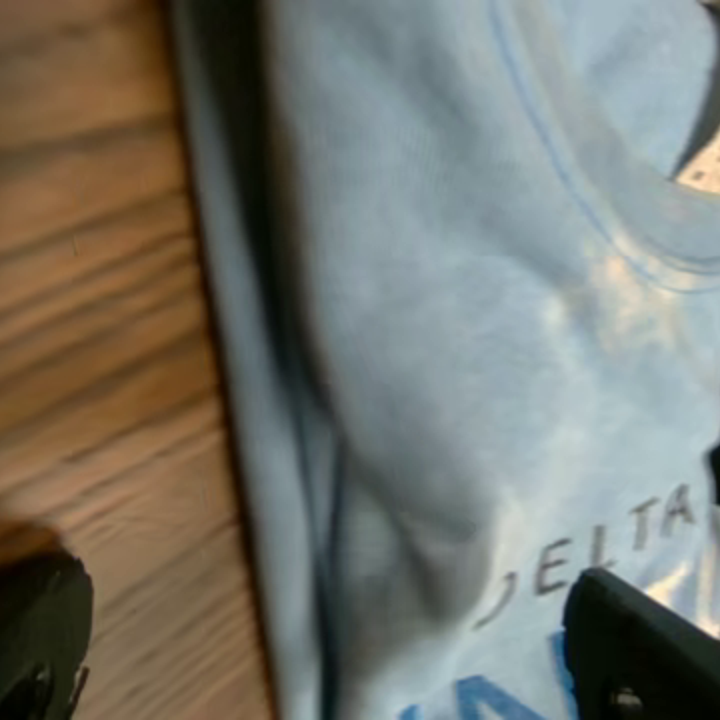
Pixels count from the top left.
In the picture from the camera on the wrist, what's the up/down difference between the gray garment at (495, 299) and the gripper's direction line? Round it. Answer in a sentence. In the wrist view, the vertical jog that puts the tool tip in line with the gray garment is 4 centimeters up.
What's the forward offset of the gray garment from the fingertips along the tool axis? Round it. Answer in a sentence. In the gripper's forward direction, the gap from the tips to the gray garment measures 3 centimeters.
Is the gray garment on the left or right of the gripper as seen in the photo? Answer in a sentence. Horizontally, the gray garment is offset from the gripper to the right.
